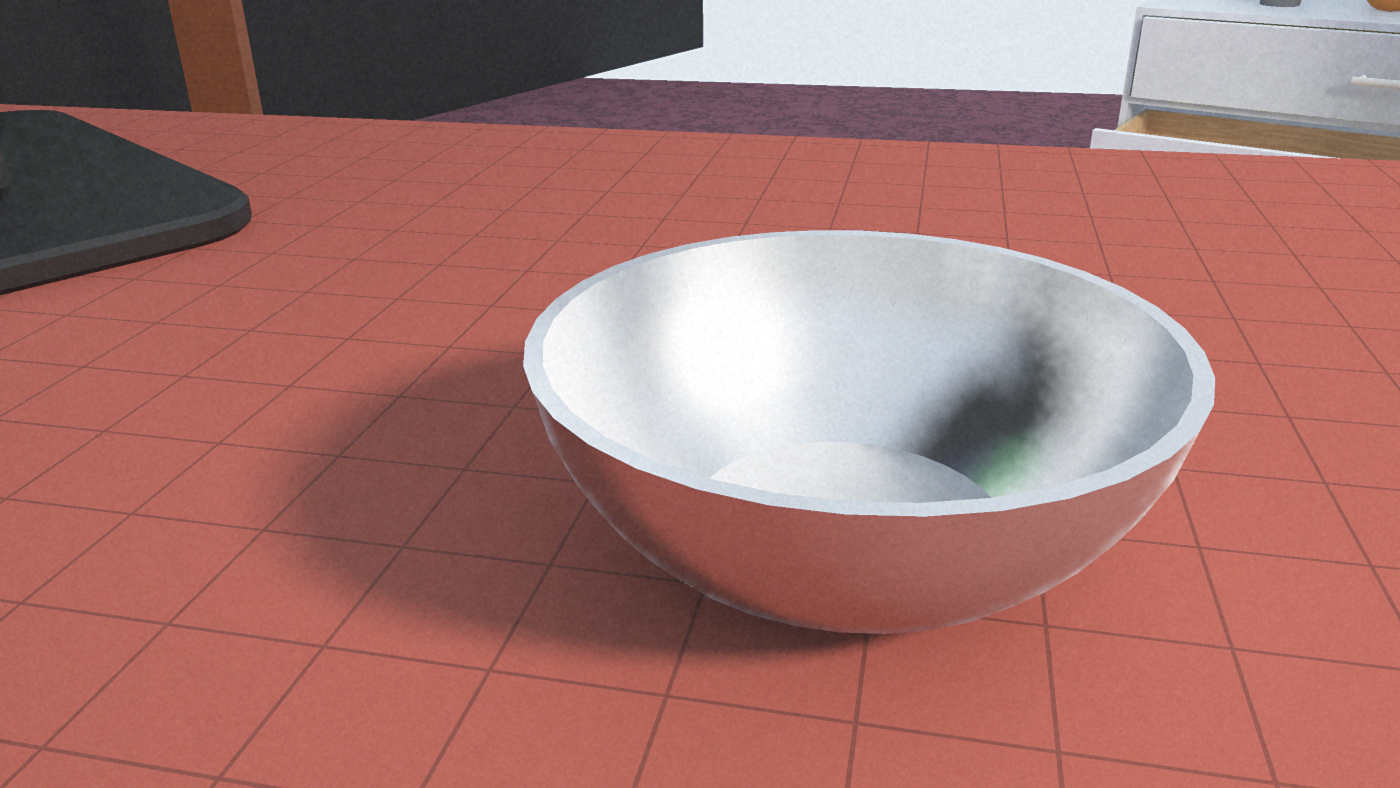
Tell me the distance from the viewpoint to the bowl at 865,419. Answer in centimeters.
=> about 22.2 cm
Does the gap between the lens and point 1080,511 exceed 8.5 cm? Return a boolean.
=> true
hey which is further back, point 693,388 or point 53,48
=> point 53,48
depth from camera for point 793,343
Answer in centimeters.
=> about 22.7 cm
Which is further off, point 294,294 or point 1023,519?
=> point 294,294
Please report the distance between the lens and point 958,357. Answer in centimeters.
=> about 22.0 cm
